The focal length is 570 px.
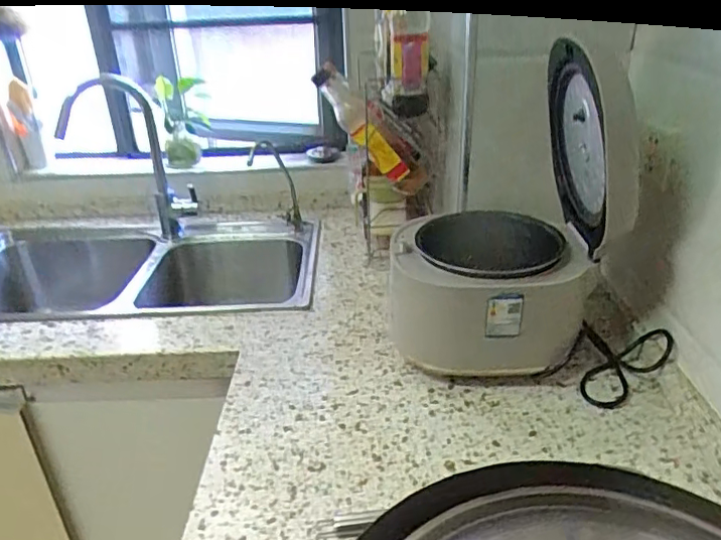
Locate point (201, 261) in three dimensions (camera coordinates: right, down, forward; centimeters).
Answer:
(-36.3, -2.0, 131.3)

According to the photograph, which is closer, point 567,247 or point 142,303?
point 567,247

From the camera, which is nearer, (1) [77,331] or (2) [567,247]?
(2) [567,247]

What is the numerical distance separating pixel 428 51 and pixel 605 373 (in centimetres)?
56.6

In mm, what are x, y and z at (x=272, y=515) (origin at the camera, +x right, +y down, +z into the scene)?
(-93, 260, 608)

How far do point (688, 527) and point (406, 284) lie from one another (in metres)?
0.442

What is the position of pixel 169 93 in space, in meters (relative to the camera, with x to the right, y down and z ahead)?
(-0.467, -0.433, 1.406)

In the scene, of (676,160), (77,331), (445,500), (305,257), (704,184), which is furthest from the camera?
(305,257)

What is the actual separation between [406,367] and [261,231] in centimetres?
57.7

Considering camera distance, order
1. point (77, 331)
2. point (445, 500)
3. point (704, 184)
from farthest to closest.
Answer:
1. point (77, 331)
2. point (704, 184)
3. point (445, 500)

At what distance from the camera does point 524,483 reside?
441 mm

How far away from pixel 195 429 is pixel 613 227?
70.3cm

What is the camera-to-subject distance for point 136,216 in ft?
4.265

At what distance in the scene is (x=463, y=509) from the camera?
432mm

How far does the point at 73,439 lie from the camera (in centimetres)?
94.4

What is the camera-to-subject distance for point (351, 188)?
132.5 centimetres

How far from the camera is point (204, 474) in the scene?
0.660 metres

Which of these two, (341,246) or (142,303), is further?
(341,246)

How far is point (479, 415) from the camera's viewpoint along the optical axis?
734 mm

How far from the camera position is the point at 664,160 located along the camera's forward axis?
2.528 ft

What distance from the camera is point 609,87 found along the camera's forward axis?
65.9 cm

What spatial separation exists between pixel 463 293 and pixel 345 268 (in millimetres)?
436

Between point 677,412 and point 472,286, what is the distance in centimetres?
30.0
